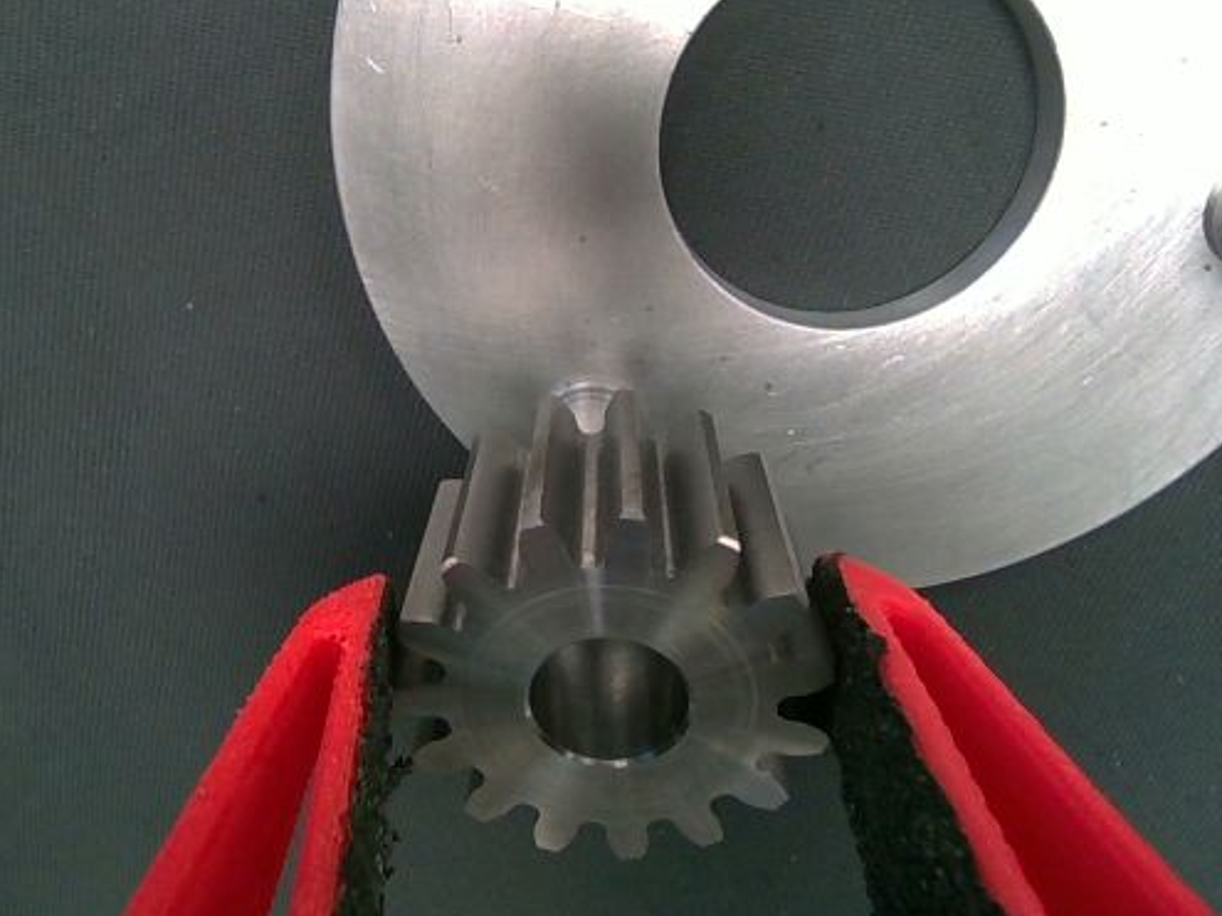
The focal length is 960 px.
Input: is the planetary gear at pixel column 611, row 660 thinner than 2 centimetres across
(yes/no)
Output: no
